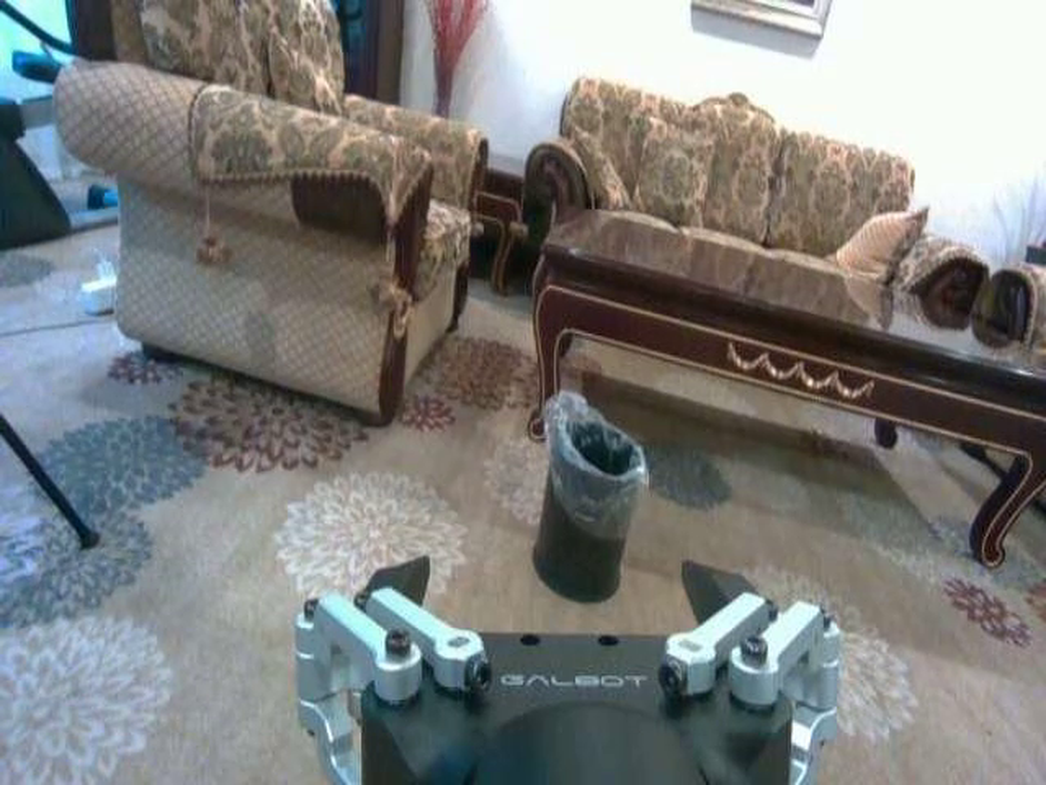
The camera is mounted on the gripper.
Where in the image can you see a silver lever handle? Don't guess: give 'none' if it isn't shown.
none

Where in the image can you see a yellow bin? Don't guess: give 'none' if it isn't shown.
none

